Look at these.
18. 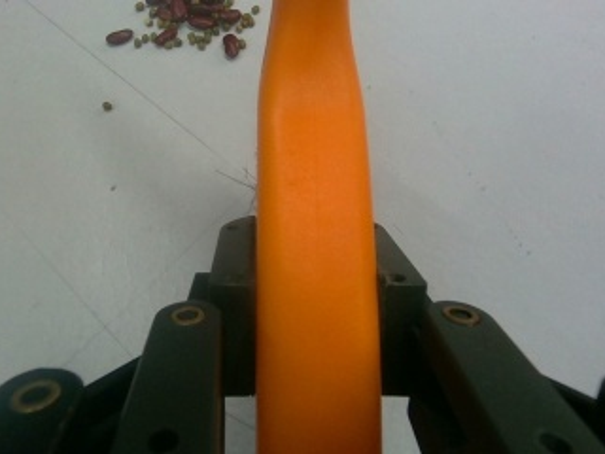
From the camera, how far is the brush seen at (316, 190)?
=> Approximately 8.0 cm
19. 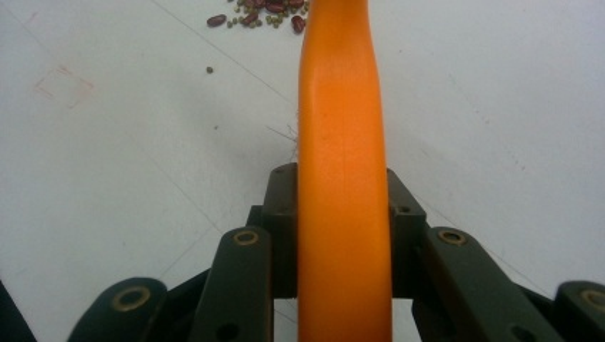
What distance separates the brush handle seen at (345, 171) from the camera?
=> Approximately 7.6 cm
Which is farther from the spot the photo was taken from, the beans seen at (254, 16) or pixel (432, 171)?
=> The beans seen at (254, 16)
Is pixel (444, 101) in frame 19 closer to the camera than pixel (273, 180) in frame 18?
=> No
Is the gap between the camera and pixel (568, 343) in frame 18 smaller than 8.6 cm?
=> No
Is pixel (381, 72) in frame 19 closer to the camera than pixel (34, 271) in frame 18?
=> No
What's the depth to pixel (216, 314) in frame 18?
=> Approximately 7.1 cm
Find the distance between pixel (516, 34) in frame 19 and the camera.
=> Approximately 22.4 cm
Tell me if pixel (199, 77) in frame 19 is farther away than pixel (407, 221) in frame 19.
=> Yes
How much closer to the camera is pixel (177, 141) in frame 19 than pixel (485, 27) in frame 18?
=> 3.7 cm
